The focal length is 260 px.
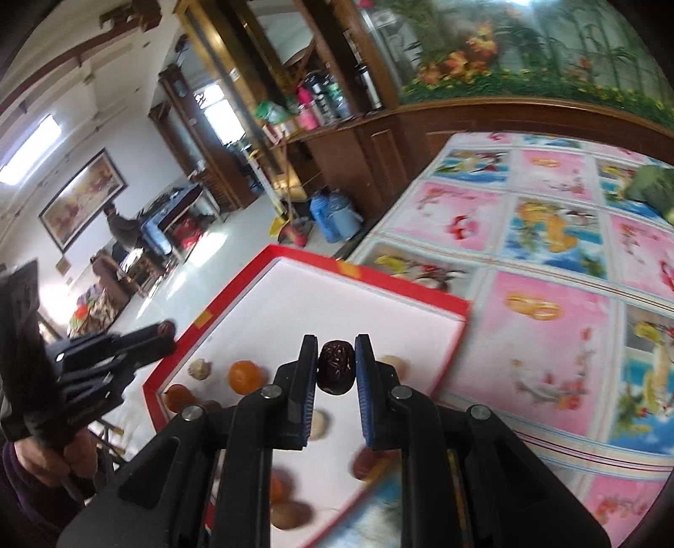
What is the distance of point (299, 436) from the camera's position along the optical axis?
0.07 metres

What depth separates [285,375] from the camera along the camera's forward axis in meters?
0.09

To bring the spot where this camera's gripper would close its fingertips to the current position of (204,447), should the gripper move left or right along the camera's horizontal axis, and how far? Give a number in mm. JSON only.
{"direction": "left", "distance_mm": 39}

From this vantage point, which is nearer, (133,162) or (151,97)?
(151,97)

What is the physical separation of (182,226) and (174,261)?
0.62 metres

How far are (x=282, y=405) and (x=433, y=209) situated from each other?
31.3cm

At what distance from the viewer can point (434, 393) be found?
166mm

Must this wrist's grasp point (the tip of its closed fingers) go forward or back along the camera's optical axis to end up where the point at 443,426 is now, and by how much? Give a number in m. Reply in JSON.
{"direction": "back", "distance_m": 0.063}

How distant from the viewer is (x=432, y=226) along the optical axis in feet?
0.98

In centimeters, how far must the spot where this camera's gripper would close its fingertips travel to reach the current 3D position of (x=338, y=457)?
9.5

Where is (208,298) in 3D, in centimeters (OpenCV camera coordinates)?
(-111.1, 18.2, 210.2)

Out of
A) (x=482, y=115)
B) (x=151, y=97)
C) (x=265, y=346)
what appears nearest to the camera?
(x=265, y=346)

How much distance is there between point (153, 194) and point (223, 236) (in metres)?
2.23

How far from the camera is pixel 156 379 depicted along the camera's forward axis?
0.822 ft

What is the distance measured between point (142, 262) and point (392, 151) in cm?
332.8

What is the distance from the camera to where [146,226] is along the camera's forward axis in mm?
2709

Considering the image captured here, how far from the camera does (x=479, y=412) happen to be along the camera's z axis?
0.06m

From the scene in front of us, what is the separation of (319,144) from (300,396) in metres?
1.63

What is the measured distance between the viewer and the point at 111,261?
2.54 m

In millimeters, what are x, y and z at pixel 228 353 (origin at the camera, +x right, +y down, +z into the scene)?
(-117, 84, 264)

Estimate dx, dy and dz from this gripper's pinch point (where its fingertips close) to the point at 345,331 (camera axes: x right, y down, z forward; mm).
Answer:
(9, 12, 103)

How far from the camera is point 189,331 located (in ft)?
0.92

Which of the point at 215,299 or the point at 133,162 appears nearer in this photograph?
the point at 215,299

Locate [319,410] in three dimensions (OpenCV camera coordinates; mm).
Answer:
(-12, 104, 186)

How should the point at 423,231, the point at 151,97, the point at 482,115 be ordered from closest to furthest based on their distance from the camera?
the point at 423,231 < the point at 482,115 < the point at 151,97

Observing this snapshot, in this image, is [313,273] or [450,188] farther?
[450,188]

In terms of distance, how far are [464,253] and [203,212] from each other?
434.8 centimetres
